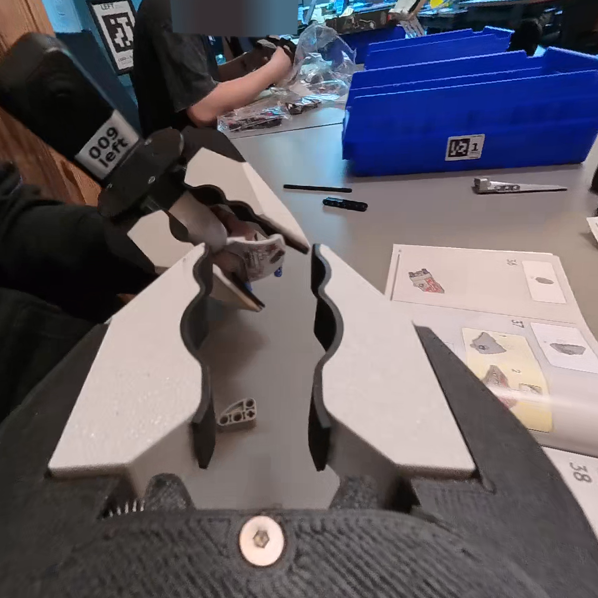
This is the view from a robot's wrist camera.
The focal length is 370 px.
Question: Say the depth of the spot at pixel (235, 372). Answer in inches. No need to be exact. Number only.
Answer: 10

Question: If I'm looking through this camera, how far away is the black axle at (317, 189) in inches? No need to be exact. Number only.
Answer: 19

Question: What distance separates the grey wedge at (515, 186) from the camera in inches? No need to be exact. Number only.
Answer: 17

